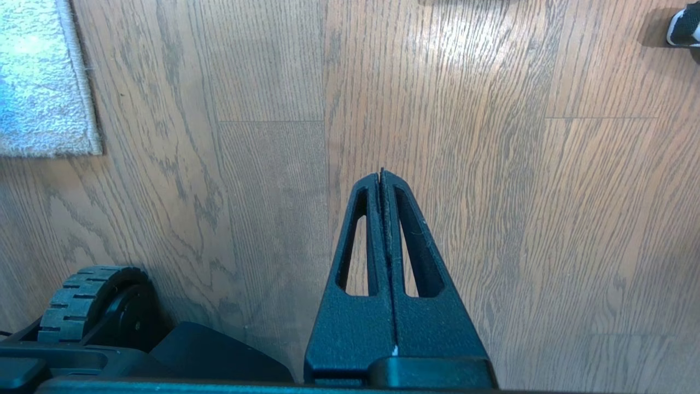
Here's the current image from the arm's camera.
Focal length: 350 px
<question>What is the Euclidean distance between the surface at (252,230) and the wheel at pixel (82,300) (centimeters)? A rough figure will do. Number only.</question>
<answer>20</answer>
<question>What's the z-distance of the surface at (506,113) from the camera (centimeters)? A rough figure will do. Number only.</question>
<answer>39</answer>
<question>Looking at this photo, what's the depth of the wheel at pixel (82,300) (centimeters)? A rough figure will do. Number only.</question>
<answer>39</answer>
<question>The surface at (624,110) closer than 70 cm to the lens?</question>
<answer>yes</answer>
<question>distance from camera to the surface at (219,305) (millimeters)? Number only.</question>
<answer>506</answer>
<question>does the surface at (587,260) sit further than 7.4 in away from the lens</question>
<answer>yes</answer>
